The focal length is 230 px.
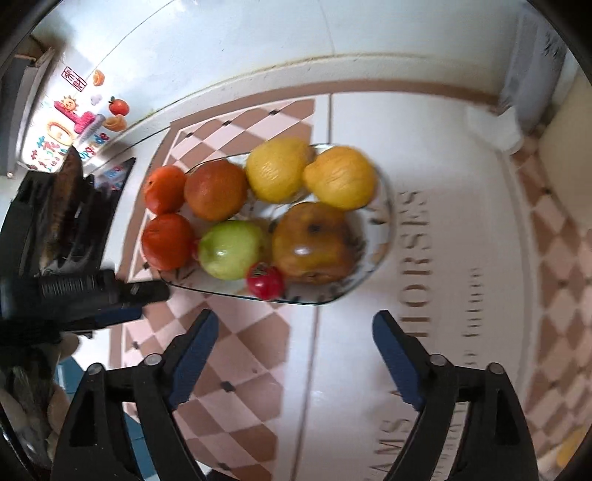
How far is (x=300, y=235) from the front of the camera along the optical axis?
0.478ft

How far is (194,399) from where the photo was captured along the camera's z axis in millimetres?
206

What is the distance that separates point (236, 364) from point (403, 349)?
18.2 cm

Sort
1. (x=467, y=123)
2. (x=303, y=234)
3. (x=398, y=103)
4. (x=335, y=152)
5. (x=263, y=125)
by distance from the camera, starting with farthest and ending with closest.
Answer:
(x=263, y=125) → (x=398, y=103) → (x=467, y=123) → (x=335, y=152) → (x=303, y=234)

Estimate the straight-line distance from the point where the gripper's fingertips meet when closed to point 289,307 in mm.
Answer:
82

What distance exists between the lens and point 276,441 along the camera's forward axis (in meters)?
0.17

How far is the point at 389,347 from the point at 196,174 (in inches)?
7.20

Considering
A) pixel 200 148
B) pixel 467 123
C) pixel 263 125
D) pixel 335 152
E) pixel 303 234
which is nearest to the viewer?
pixel 303 234

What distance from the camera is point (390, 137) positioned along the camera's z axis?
229mm

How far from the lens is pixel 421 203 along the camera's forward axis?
0.20 m

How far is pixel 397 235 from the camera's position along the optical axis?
19.8 centimetres

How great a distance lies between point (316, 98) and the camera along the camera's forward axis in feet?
0.92

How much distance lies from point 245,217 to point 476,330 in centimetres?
26.1

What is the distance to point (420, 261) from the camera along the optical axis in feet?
0.61

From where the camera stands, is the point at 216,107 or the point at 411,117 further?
the point at 216,107

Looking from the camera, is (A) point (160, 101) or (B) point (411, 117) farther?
(A) point (160, 101)

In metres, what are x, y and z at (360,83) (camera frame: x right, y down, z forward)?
(0.100, -0.254, 0.267)

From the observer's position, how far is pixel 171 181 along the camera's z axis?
0.22 m

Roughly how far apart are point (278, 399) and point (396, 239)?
0.19m

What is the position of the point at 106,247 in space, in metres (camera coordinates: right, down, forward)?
(-0.369, -0.006, 0.337)

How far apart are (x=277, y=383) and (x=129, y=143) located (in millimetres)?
610

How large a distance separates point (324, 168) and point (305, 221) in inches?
1.94

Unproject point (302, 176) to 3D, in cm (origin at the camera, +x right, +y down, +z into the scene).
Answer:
(0.7, -6.2, 18.5)

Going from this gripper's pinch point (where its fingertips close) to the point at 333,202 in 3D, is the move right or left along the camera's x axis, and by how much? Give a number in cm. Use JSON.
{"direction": "right", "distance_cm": 2.8}

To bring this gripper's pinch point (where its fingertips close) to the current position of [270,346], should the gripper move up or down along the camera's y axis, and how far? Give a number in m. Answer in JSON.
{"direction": "down", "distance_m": 0.054}

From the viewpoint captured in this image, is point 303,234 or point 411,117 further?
point 411,117

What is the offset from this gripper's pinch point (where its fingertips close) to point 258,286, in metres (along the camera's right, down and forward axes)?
(-0.028, -0.010, 0.042)
